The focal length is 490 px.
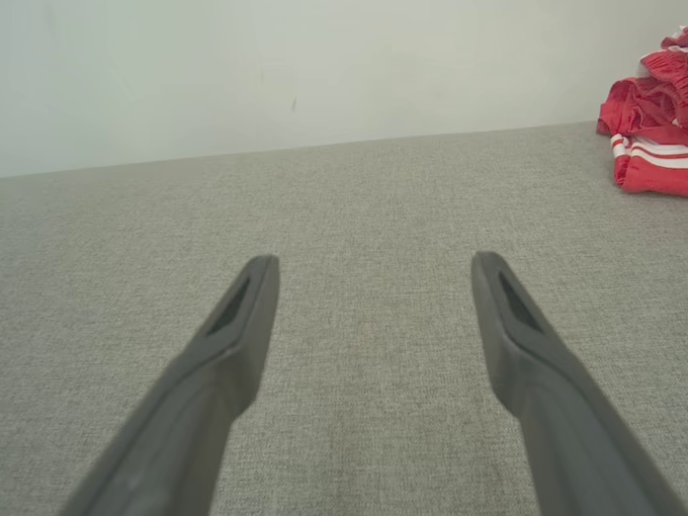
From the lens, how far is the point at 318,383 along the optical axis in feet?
0.70

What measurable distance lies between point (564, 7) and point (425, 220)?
39.9 cm

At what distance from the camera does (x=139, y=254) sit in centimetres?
31.2

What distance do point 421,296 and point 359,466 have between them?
0.10 meters

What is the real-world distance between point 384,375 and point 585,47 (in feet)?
1.72

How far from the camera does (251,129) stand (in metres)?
0.65

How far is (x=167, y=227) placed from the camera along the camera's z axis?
33.7cm

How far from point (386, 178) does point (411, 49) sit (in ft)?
0.92

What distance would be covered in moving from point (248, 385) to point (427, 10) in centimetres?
56.4

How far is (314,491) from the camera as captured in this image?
0.582 feet

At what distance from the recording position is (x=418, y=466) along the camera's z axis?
178mm

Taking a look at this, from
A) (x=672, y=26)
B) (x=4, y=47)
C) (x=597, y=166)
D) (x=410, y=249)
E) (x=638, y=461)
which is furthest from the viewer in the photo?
(x=4, y=47)

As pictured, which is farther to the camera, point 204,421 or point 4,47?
point 4,47

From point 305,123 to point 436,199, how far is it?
0.35m

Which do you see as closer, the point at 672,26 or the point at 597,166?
the point at 597,166

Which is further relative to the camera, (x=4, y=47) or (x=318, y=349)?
(x=4, y=47)

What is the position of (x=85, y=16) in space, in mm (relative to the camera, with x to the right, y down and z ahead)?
(-302, -285, 593)

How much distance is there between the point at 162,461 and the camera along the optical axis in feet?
0.21

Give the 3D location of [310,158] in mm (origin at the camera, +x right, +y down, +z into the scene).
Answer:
(-28, -88, 430)

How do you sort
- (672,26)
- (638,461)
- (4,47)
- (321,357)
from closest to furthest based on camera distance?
(638,461), (321,357), (672,26), (4,47)

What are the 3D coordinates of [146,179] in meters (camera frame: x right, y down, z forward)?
(-0.162, -0.066, 0.420)

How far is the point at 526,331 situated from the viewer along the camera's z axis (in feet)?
0.28

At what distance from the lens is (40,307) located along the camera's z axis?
0.28m
